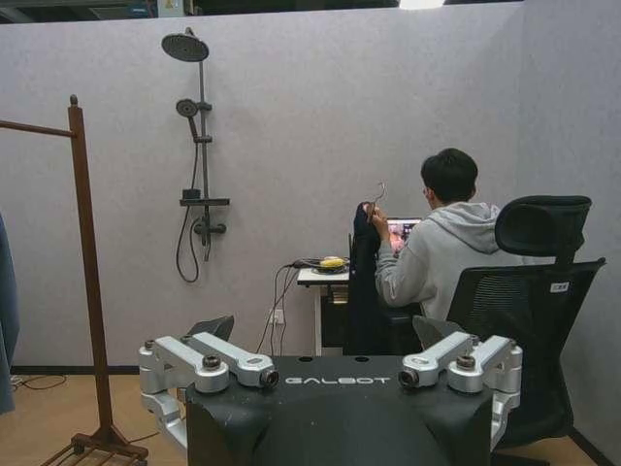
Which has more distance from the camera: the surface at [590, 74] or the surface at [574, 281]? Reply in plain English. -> The surface at [590, 74] is further away.
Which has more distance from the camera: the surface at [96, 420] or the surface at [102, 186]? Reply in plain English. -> The surface at [102, 186] is further away.
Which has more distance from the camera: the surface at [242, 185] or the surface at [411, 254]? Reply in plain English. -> The surface at [242, 185] is further away.
